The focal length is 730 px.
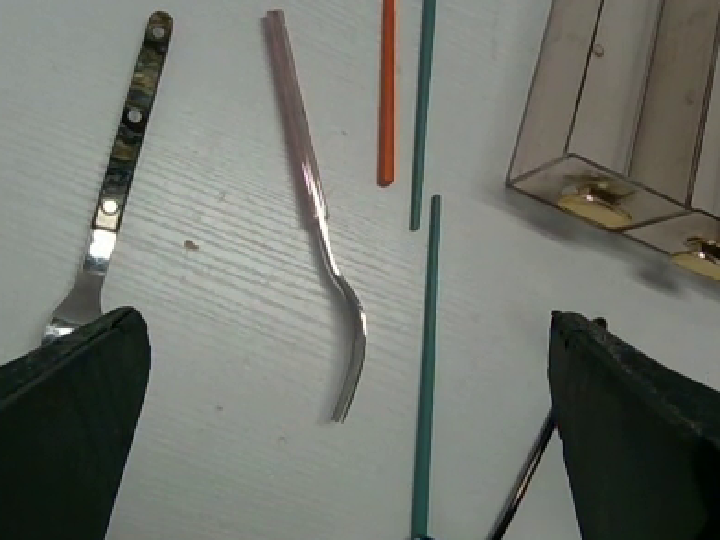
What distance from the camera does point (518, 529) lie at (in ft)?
1.284

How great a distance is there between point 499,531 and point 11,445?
332mm

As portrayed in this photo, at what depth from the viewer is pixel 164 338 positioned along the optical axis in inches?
13.58

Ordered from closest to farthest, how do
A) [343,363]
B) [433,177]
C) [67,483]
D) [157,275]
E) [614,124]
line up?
1. [67,483]
2. [157,275]
3. [343,363]
4. [433,177]
5. [614,124]

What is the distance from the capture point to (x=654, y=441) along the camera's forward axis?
0.301 feet

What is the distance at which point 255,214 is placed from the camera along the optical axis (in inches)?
14.41

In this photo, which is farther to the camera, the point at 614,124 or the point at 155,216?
the point at 614,124

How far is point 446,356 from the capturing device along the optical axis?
39.0 cm

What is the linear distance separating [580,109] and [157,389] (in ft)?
0.969

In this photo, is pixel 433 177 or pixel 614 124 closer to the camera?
pixel 433 177

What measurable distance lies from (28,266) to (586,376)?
281 millimetres

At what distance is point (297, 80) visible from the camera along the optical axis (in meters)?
0.382

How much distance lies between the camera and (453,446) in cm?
38.5

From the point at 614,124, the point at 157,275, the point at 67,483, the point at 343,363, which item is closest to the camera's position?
the point at 67,483

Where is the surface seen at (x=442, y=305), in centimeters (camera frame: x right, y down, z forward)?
(4.5, 1.9, 39.4)

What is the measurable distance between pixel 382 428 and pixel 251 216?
0.417 ft

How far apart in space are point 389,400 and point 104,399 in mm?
261

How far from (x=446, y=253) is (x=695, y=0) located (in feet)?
0.827

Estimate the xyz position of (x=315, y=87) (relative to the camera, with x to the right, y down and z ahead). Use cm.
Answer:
(-2.4, -9.8, 38.5)

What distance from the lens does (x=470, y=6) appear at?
42.3cm

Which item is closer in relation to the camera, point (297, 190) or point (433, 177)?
point (297, 190)

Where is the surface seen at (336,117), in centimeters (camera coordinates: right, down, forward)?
(-1.3, -8.2, 38.7)

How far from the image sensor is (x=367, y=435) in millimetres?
371
